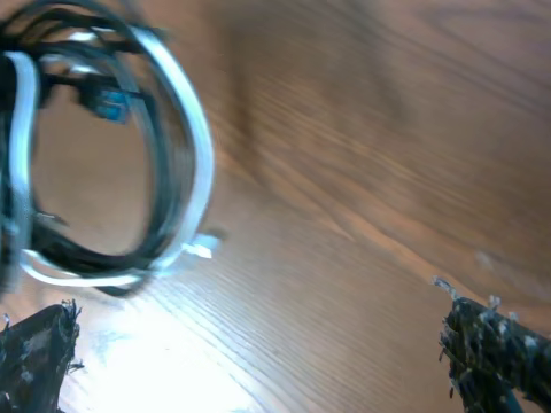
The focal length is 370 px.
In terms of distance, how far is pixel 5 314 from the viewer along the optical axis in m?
0.390

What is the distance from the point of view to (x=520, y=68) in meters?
0.378

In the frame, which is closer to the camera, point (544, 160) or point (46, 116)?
point (544, 160)

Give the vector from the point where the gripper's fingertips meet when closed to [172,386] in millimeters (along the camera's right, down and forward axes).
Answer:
(-94, 142, 265)

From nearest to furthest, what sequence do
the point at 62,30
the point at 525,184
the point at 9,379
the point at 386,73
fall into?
the point at 9,379 < the point at 62,30 < the point at 525,184 < the point at 386,73

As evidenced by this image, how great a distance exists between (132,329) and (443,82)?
1.323 feet

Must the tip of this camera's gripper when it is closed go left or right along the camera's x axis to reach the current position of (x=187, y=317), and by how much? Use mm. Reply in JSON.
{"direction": "left", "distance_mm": 82}

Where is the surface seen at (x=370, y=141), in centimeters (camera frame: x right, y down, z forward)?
(9.4, -6.5, 38.1)

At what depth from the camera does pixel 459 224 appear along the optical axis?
0.359 m

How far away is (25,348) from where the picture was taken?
7.6cm

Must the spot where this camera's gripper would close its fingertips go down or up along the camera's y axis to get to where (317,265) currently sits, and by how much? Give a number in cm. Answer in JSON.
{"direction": "down", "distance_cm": 2.3}

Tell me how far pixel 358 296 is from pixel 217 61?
0.291 meters

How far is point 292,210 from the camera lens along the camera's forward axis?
37.7 cm

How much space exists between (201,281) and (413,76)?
300 mm

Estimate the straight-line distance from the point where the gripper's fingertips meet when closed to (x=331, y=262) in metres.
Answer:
0.277

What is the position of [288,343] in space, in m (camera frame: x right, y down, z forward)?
(0.012, 0.130, 0.356)

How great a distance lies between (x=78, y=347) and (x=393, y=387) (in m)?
0.313

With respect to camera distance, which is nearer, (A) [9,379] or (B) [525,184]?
(A) [9,379]

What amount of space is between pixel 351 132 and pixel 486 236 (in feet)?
0.519

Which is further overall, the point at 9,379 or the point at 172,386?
the point at 172,386

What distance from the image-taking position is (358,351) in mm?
349

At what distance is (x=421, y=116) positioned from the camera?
380 mm

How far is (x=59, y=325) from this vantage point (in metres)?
0.089

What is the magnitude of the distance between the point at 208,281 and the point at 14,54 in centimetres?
26.3

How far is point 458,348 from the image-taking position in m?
0.088

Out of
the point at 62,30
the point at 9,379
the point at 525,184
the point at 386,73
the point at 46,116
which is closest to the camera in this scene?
the point at 9,379

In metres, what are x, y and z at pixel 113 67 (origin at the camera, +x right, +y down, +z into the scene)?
(-0.074, -0.064, 0.164)
